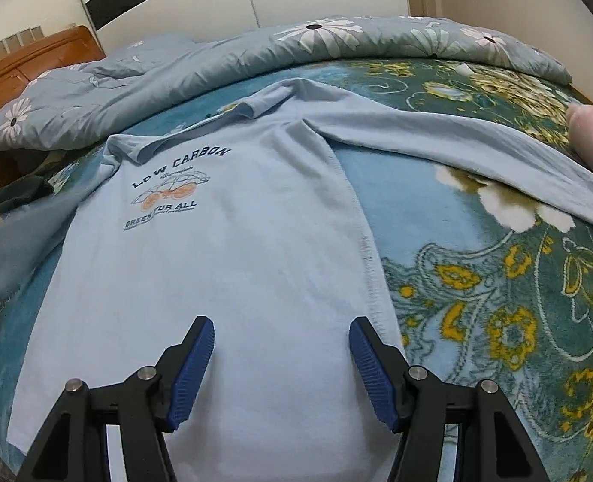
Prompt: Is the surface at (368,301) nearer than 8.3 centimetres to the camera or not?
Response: No.

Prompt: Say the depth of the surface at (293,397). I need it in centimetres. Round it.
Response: Roughly 11 centimetres from the viewpoint.

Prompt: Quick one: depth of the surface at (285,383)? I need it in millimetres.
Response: Estimated at 114 millimetres.

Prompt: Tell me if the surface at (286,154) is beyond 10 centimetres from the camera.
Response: Yes.

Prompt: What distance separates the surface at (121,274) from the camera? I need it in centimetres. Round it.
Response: About 18 centimetres from the camera.

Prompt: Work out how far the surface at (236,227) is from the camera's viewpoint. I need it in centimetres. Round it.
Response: I'd estimate 19 centimetres.

